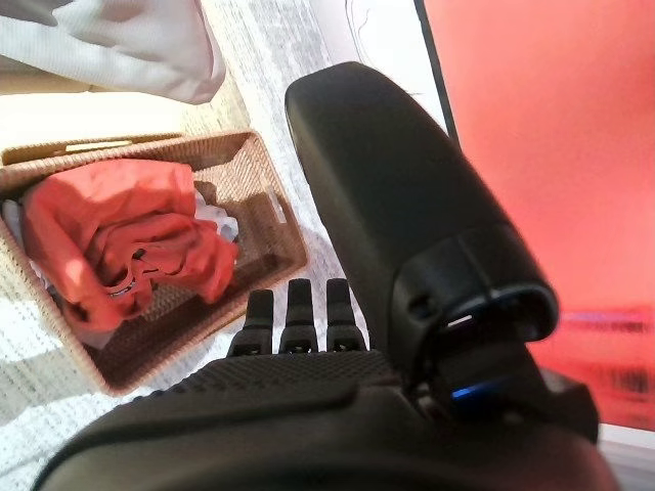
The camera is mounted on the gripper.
Depth to pixel (468, 393), please.
Options: 0.050 metres | 0.105 metres
0.050 metres
From the camera's point of view, is pixel (510, 392) more than 0.08 metres away?
Options: No | Yes
No
please estimate depth for pixel (489, 387)
Options: 0.099 metres | 0.050 metres
0.050 metres
